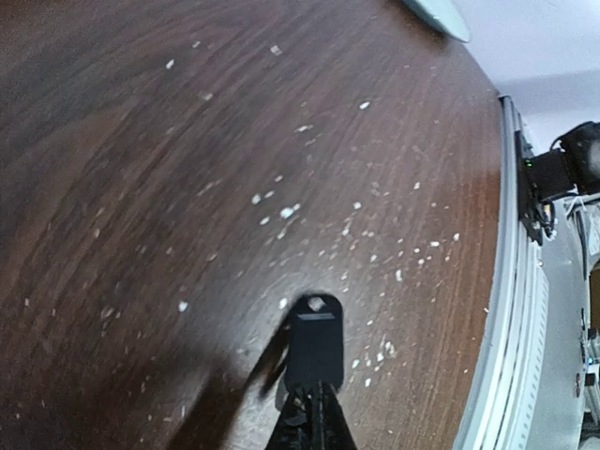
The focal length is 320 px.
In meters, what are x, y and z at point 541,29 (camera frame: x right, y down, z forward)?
(0.389, -0.343, 0.352)

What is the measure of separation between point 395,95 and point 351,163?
0.313ft

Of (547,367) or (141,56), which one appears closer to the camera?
(141,56)

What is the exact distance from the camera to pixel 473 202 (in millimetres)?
252

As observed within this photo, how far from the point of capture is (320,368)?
0.108 metres

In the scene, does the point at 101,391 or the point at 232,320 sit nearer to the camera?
the point at 101,391

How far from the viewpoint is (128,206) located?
0.338 ft

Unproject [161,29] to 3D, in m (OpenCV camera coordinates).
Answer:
(-0.075, -0.104, 0.126)

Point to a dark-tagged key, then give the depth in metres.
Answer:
(314, 352), 0.116 metres

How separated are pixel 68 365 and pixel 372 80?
241 mm

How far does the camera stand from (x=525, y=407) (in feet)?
0.786

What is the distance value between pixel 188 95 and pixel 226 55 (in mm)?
36

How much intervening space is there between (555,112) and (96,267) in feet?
2.264

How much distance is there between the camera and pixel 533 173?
34.9 centimetres

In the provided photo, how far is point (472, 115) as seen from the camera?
0.316 m

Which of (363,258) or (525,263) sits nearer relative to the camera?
(363,258)

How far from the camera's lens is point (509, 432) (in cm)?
21.4

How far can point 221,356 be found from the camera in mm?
109
